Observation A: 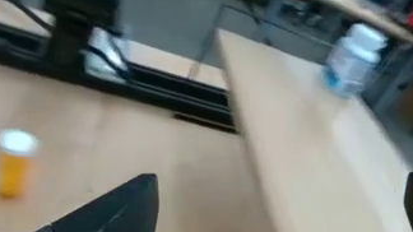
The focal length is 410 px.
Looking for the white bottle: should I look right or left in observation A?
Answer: right
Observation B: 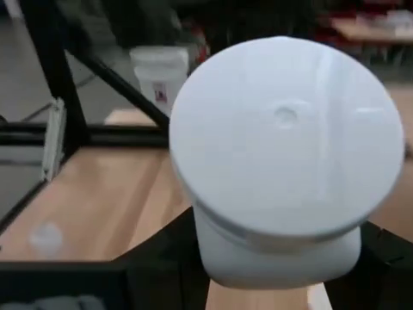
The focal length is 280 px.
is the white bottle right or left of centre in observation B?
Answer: right
